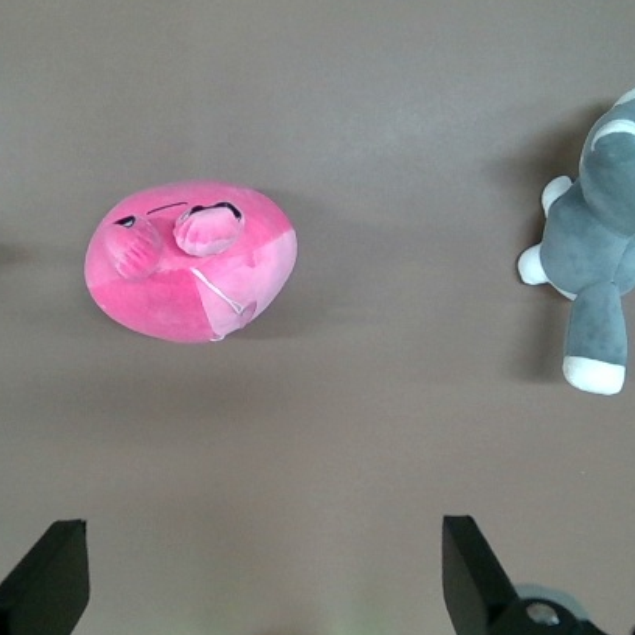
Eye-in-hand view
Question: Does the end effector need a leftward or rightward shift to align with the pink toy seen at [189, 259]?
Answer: left

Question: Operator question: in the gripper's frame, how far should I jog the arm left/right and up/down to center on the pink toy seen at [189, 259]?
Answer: left 0.078 m and up 0.062 m

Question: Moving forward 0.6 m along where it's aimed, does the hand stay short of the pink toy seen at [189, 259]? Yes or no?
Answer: no

